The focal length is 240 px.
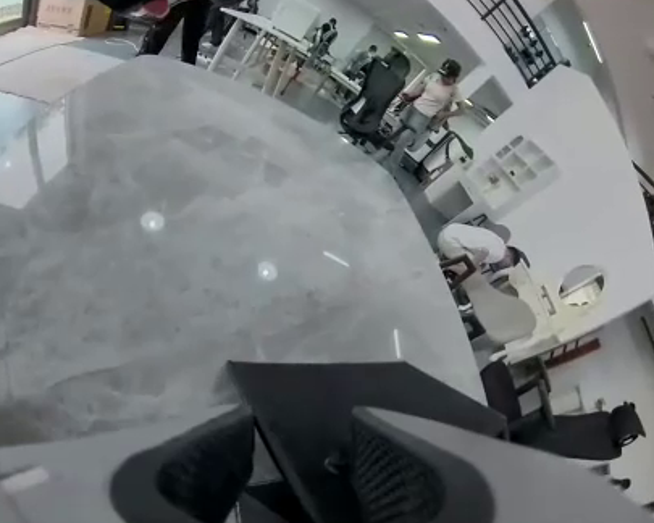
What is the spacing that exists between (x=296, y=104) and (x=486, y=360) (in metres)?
3.964

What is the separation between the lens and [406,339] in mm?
299

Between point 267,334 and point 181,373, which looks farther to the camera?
point 267,334

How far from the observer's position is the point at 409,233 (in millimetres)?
498

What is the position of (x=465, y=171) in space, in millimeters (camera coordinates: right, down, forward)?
(2493, -1631, 4045)

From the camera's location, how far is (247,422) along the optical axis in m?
0.079

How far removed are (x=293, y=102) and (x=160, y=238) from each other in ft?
11.476

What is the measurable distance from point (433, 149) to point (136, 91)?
4.719m

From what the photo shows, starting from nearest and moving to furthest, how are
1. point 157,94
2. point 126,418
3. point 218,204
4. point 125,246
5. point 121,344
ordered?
point 126,418
point 121,344
point 125,246
point 218,204
point 157,94

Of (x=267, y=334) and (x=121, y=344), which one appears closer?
(x=121, y=344)

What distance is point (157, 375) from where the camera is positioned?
0.391 feet

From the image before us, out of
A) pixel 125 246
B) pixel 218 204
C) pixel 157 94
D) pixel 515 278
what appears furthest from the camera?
pixel 515 278

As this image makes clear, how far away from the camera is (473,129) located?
5.459m

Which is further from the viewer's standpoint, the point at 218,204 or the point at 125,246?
the point at 218,204

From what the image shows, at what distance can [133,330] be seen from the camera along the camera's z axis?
124 millimetres

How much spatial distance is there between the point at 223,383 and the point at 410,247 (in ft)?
1.344

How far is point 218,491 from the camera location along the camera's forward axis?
59 millimetres

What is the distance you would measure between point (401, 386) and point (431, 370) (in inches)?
7.61

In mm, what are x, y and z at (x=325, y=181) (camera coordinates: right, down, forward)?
(-1, -130, 390)

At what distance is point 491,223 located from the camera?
3.535 meters

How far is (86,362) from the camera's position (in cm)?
9.5

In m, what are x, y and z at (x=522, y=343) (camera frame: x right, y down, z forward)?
(2.220, 0.852, 2.279)
